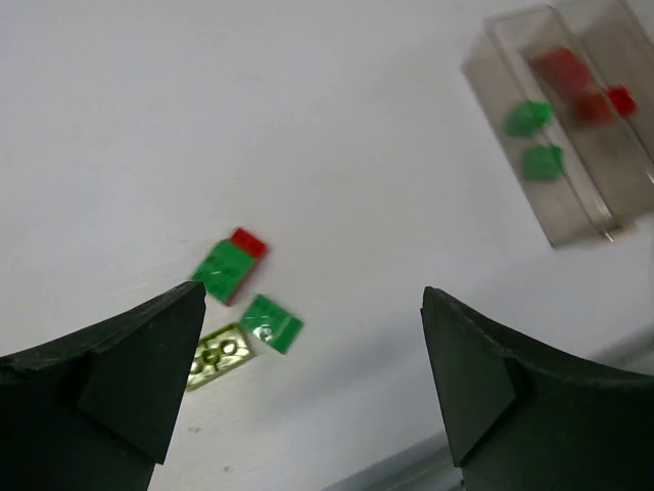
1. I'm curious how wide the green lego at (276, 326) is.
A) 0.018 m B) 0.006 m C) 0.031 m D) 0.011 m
C
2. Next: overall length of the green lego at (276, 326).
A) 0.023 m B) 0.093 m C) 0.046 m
C
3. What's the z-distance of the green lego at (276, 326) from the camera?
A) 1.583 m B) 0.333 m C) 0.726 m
B
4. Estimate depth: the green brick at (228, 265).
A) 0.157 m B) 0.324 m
B
